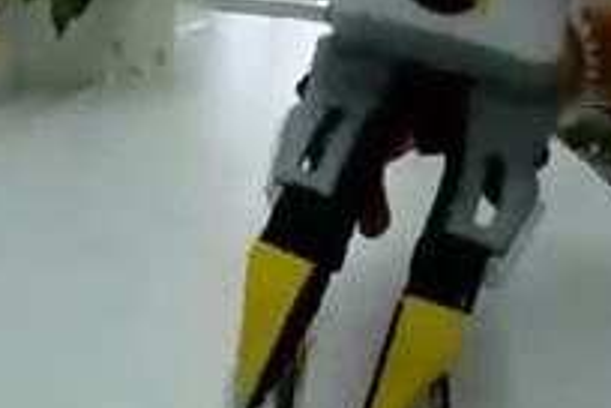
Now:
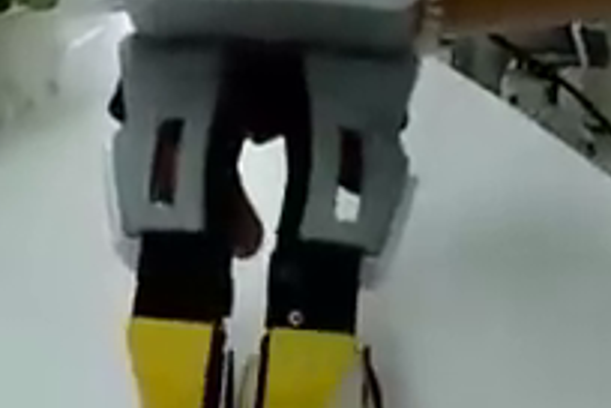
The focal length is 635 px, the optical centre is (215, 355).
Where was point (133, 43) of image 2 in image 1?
moved
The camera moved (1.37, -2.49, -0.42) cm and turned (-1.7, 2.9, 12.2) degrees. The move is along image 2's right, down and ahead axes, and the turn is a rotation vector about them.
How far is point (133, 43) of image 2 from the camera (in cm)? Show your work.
Same point in image 1: it moved, so can't triangulate
Depth ~ 16.7 cm
